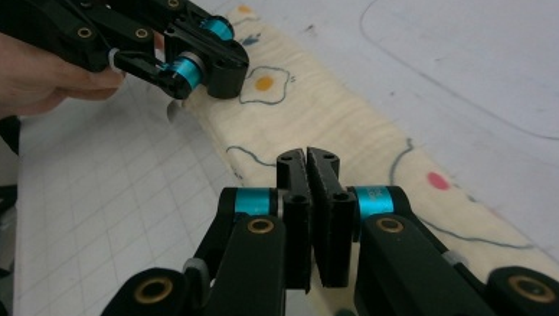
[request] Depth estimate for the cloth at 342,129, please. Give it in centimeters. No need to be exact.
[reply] 13 cm
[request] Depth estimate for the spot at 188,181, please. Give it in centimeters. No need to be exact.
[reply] 19 cm
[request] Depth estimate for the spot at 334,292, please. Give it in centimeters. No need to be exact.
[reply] 9 cm
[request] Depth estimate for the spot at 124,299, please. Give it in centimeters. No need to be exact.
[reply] 5 cm
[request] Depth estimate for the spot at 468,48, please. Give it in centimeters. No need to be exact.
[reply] 16 cm
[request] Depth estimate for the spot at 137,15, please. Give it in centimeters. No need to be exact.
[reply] 16 cm
